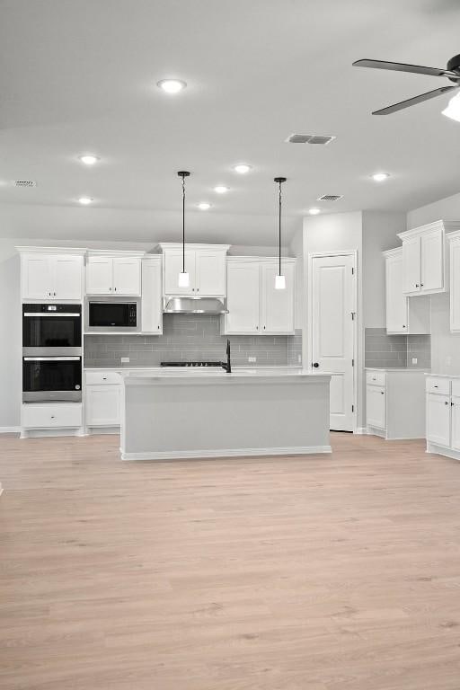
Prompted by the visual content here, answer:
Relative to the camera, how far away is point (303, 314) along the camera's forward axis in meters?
9.23

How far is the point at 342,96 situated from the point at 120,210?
14.9ft

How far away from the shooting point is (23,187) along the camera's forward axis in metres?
7.45

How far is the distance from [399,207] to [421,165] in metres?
2.02

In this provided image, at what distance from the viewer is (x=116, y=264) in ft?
29.1

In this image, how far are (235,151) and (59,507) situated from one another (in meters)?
3.43

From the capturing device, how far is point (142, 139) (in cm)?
570

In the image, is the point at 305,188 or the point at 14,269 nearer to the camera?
the point at 305,188

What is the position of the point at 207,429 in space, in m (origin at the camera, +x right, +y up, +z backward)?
(-0.24, -0.88, -6.95)

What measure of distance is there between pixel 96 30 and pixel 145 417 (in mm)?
3937

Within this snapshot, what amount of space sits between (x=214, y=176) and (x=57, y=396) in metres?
3.51

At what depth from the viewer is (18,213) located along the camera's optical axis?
855 centimetres

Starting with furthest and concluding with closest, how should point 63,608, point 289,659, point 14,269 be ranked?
point 14,269, point 63,608, point 289,659

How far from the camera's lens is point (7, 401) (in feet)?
29.4

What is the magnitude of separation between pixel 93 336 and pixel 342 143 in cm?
478

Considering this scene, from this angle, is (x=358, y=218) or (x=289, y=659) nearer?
(x=289, y=659)

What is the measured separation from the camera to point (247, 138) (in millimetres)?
5723

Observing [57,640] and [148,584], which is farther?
[148,584]

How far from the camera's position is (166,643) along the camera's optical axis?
2.67m

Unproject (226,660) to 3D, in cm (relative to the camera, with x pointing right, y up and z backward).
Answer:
(-1, -119, -252)

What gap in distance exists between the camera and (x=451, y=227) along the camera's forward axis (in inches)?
288

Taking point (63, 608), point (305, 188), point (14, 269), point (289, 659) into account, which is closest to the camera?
point (289, 659)

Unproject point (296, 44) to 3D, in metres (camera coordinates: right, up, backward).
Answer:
(0.38, 1.75, -3.90)
